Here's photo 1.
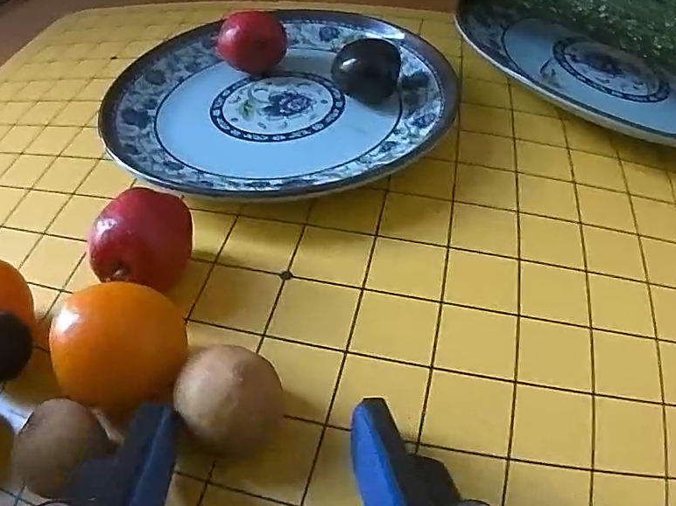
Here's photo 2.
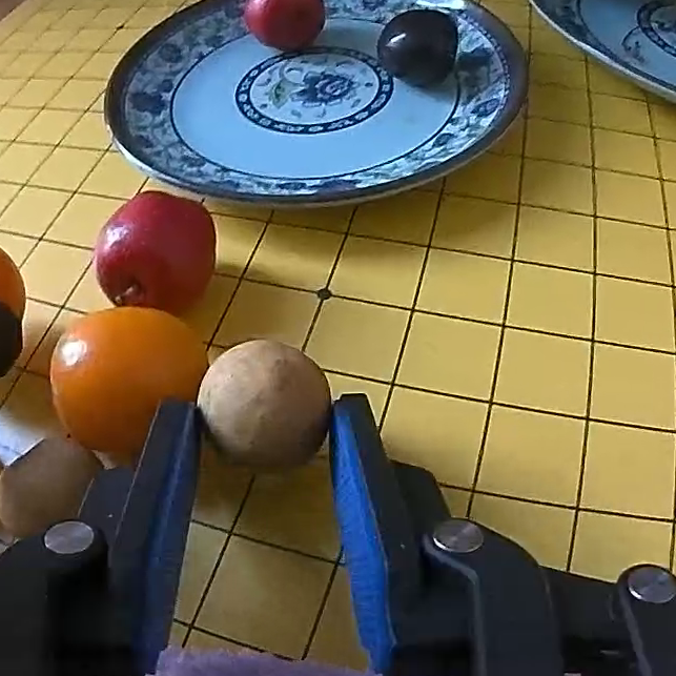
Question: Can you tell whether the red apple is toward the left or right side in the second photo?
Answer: Left.

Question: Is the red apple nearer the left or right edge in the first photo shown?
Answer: Left.

